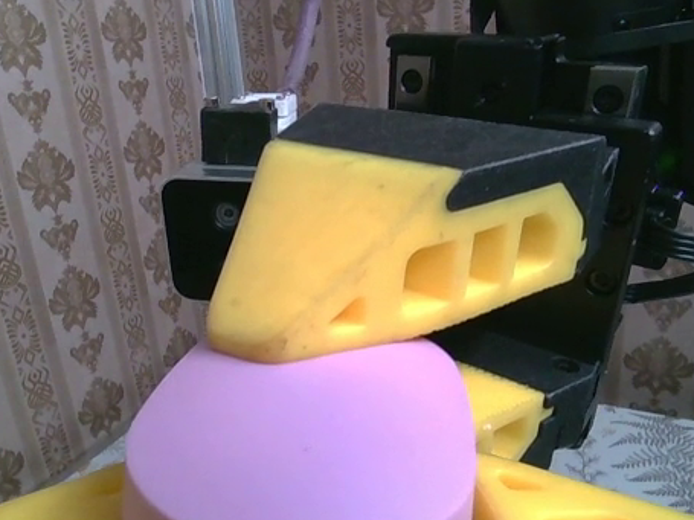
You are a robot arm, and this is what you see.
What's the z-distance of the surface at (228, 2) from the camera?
76.2 cm
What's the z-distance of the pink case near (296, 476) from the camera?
6.1 cm
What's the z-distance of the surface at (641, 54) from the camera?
18.8 cm
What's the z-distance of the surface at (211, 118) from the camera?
17.7 cm
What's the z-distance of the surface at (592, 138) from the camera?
10.1 cm
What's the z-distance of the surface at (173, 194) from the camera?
17.3 cm
